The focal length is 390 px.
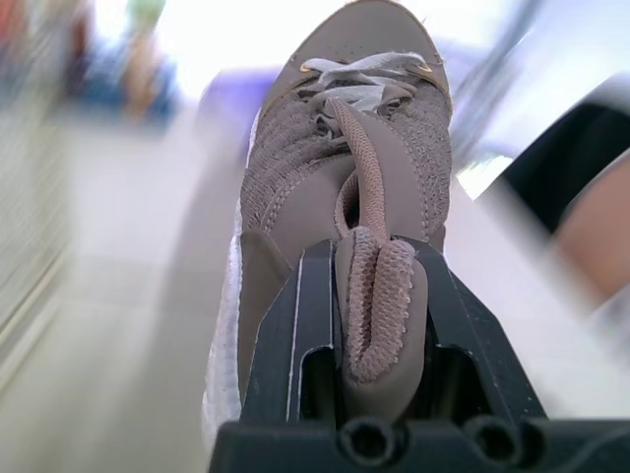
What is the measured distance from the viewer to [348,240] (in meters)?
0.074

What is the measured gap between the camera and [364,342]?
0.207 feet

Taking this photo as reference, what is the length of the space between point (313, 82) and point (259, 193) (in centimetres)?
7.0

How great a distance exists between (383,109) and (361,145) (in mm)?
45

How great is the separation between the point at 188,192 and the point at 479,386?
12.89 inches

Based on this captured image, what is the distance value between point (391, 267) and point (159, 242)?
24.8 centimetres

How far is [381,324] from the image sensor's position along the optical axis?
0.063 m

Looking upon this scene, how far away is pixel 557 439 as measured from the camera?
44 millimetres

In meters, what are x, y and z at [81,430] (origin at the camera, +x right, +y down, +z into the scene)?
(-0.104, 0.086, 0.170)

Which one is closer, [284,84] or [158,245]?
[284,84]

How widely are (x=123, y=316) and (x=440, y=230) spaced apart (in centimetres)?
19.0

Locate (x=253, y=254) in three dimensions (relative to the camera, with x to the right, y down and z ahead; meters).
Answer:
(-0.016, 0.005, 0.102)

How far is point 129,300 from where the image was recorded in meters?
0.233

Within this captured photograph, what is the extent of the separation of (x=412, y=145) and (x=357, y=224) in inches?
1.63

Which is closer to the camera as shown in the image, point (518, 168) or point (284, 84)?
point (284, 84)

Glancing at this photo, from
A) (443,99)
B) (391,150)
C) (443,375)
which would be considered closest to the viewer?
(443,375)

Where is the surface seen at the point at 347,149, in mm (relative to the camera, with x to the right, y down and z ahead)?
(10, -27, 118)

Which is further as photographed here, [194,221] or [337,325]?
[194,221]

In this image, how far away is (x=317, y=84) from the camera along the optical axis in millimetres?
156

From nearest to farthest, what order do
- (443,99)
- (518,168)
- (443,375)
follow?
(443,375), (443,99), (518,168)

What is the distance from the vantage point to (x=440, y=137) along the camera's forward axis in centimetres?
13.6

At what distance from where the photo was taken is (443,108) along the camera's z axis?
0.490 feet

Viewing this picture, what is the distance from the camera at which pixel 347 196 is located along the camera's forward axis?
0.102m
